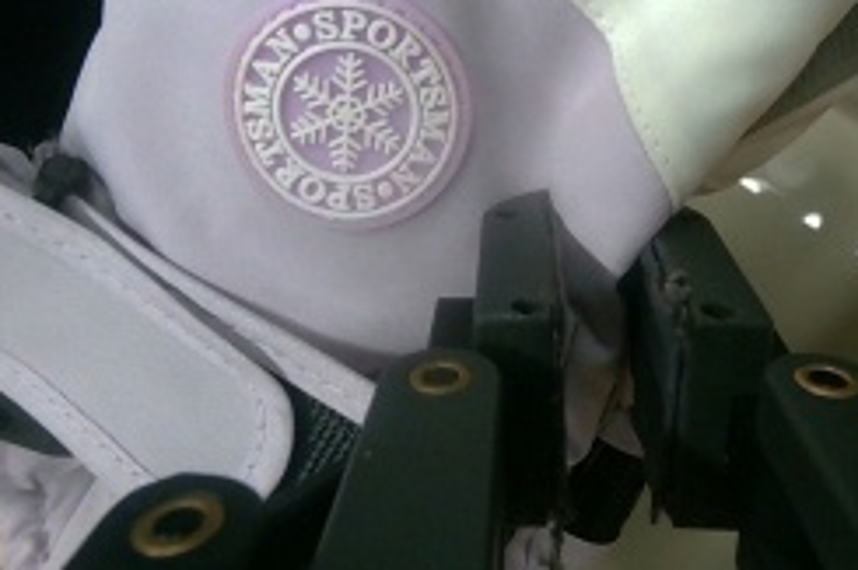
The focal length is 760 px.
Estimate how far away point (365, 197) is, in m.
0.098
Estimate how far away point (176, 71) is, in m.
0.097
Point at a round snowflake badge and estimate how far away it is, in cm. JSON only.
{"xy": [348, 92], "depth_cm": 9.4}
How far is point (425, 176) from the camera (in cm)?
9.7
